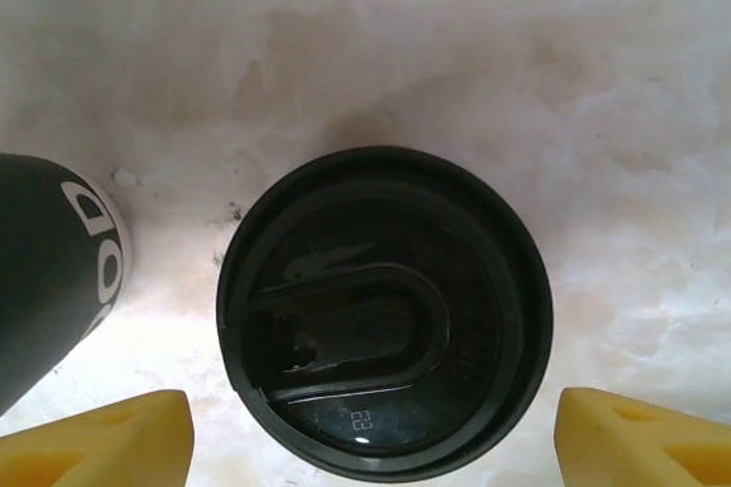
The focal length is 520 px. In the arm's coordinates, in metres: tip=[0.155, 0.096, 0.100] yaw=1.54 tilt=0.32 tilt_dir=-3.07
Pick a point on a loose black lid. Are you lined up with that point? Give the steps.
Loose black lid: at (384, 311)
Where the gripper would land: (378, 328)
Offset right in the image ≈ 0.001 m
Offset up in the image ≈ 0.005 m
Image right, in the arm's axes = (cos(yaw), sin(yaw)) = (cos(1.54), sin(1.54)) = (0.031, 1.000)
Image up, in the arm's axes = (-sin(yaw), cos(yaw)) = (-1.000, 0.031)
Move = offset right × image right + offset up × image up = 0.001 × (0.031, 1.000) + 0.005 × (-1.000, 0.031) = (-0.005, 0.001) m
Goal = tip + move = (0.155, 0.096) + (-0.005, 0.001) = (0.150, 0.097) m
Distance to move = √((-0.005)² + 0.001²) = 0.005 m
Lined up (within 0.02 m)? 0.005 < 0.02, so yes
